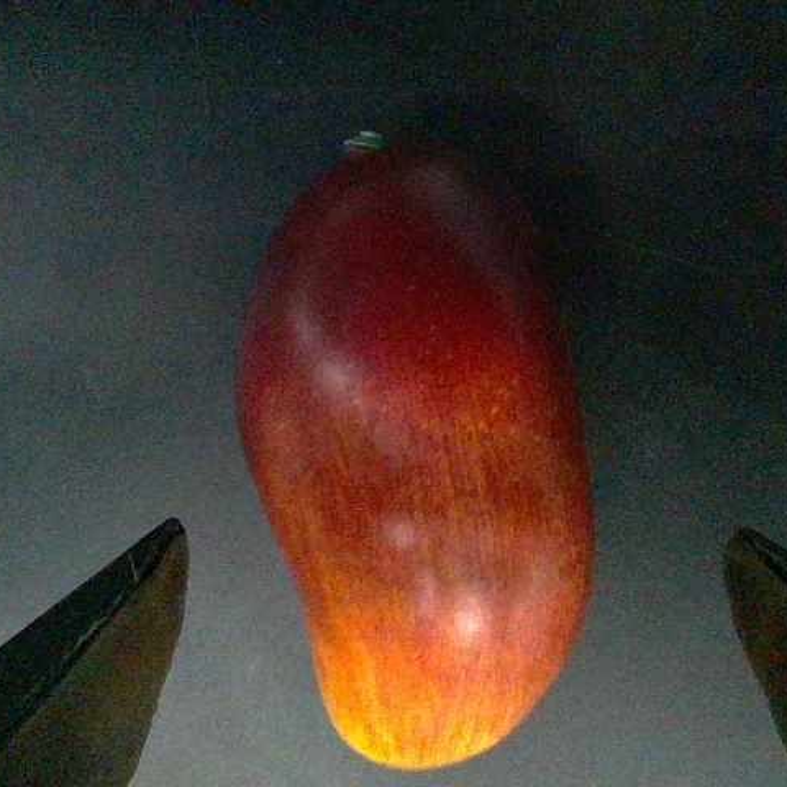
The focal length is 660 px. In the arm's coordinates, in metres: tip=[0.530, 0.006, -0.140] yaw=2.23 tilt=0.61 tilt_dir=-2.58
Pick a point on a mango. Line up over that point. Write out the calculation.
Mango: at (410, 461)
Going straight down, the gripper lands at: (453, 547)
Error right in the image ≈ -0.007 m
Error up in the image ≈ 0.013 m
Image right, in the arm's axes = (cos(yaw), sin(yaw)) = (cos(2.23), sin(2.23)) = (-0.612, 0.790)
Image up, in the arm's axes = (-sin(yaw), cos(yaw)) = (-0.790, -0.612)
Move = error right × image right + error up × image up = -0.007 × (-0.612, 0.790) + 0.013 × (-0.790, -0.612) = (-0.006, -0.013) m
Target = tip + move = (0.530, 0.006) + (-0.006, -0.013) = (0.524, -0.007) m
Length of the move = √((-0.006)² + (-0.013)²) = 0.014 m
Lined up before moving (within 0.02 m)? 0.014 < 0.02, so yes
